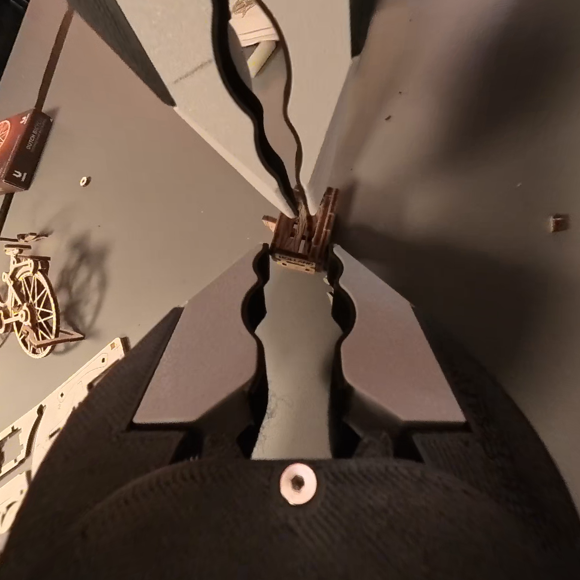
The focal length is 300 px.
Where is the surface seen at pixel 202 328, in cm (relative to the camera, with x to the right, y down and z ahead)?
(-2.5, 1.1, 8.8)

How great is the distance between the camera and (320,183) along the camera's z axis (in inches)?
4.90

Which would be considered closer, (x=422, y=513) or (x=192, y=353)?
(x=422, y=513)

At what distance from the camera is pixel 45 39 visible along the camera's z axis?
42.9 centimetres

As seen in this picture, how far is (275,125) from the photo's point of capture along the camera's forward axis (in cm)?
19.5

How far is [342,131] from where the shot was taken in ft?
0.56

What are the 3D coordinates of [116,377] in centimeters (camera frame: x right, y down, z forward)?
(-4.1, 2.1, 7.5)

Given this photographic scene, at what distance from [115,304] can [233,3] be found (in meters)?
0.24

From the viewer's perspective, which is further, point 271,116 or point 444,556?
point 271,116

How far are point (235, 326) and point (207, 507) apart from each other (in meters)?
0.05

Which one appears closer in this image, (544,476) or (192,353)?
(544,476)

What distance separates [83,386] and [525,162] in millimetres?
290

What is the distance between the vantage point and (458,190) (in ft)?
0.44

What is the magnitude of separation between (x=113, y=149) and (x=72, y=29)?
26.9 centimetres

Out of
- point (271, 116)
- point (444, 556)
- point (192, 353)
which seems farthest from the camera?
point (271, 116)

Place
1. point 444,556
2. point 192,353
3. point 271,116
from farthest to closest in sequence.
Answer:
point 271,116, point 192,353, point 444,556

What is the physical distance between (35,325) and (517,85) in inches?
13.21

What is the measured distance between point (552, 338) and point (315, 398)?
9.8 cm

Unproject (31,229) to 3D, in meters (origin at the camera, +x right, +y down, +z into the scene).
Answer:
(-0.263, -0.063, 0.317)

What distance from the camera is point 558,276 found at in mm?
111

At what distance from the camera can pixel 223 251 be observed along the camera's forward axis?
0.19 m

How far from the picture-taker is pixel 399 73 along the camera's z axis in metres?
0.16

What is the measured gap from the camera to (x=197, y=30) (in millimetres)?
83
